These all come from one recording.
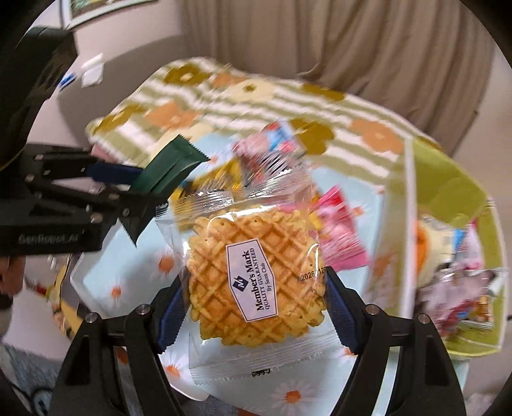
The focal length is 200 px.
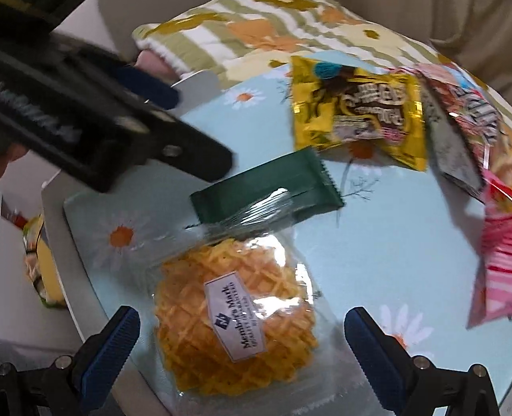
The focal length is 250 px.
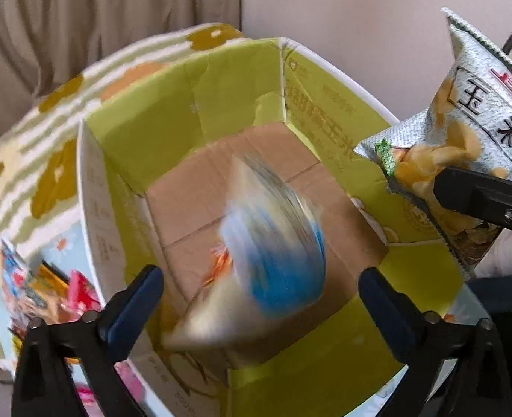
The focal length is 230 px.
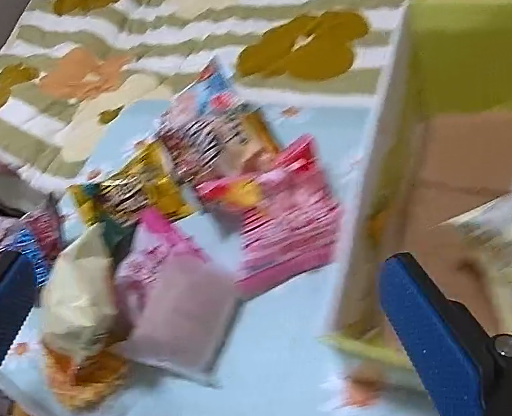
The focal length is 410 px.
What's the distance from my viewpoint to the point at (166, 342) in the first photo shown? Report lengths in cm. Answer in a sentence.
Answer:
The camera is separated from the point at (166, 342) in the first photo shown by 6.4 centimeters.
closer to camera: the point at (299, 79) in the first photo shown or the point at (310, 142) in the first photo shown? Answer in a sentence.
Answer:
Looking at the point at (299, 79) in the first photo shown and the point at (310, 142) in the first photo shown, the camera sits closer to the point at (310, 142) in the first photo shown.
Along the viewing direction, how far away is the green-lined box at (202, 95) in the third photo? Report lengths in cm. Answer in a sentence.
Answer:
The green-lined box at (202, 95) in the third photo sits 24.4 centimeters from the camera.
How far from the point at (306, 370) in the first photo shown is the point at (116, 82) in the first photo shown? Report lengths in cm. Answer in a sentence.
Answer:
Taking depth into account, the point at (116, 82) in the first photo shown and the point at (306, 370) in the first photo shown are 146.5 centimeters apart.
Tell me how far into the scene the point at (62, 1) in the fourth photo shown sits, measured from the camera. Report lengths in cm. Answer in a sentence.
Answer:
The range from the camera to the point at (62, 1) in the fourth photo shown is 116.9 centimeters.
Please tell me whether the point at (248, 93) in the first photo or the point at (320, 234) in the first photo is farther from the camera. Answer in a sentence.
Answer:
Comparing how far the point at (248, 93) in the first photo and the point at (320, 234) in the first photo are from the camera, the farther is the point at (248, 93) in the first photo.
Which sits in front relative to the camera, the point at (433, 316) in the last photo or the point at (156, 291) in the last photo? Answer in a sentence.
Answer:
Looking at the point at (433, 316) in the last photo and the point at (156, 291) in the last photo, the camera sits closer to the point at (433, 316) in the last photo.
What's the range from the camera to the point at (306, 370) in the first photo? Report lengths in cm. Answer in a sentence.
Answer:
In camera coordinates, the point at (306, 370) in the first photo has a depth of 18.1 centimeters.
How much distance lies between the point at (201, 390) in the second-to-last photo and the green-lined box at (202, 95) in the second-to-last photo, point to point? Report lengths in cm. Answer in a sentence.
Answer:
The point at (201, 390) in the second-to-last photo and the green-lined box at (202, 95) in the second-to-last photo are 29.0 centimeters apart.
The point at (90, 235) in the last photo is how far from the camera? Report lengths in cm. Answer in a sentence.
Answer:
Relative to the camera, the point at (90, 235) in the last photo sits at a depth of 33.7 centimeters.
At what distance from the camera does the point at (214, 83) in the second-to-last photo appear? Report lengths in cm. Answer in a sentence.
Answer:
The z-distance from the camera to the point at (214, 83) in the second-to-last photo is 23.9 centimeters.
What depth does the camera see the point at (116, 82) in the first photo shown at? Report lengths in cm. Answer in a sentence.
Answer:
Seen from the camera, the point at (116, 82) in the first photo shown lies at a depth of 72.8 centimeters.
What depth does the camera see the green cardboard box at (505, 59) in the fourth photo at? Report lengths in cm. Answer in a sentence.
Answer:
The camera is separated from the green cardboard box at (505, 59) in the fourth photo by 32.9 centimeters.
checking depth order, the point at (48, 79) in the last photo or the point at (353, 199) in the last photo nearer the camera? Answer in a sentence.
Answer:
In the depth comparison of the point at (48, 79) in the last photo and the point at (353, 199) in the last photo, the closer one is the point at (353, 199) in the last photo.
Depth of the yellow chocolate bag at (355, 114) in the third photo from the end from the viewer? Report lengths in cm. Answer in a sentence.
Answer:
Measured from the camera, the yellow chocolate bag at (355, 114) in the third photo from the end is 16.2 centimeters away.
